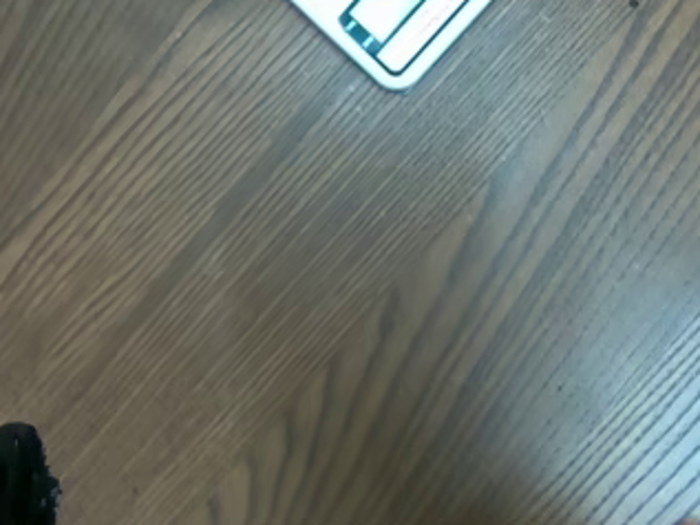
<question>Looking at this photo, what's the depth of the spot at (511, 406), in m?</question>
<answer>0.359 metres.</answer>
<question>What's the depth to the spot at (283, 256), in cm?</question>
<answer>35.9 centimetres.</answer>
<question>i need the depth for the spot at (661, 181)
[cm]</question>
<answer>33.5 centimetres.</answer>
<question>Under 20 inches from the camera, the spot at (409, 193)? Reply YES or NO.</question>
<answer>YES.</answer>
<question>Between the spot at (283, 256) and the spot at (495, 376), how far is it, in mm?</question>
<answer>121 millimetres.</answer>
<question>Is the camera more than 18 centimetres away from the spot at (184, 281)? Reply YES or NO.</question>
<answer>YES.</answer>
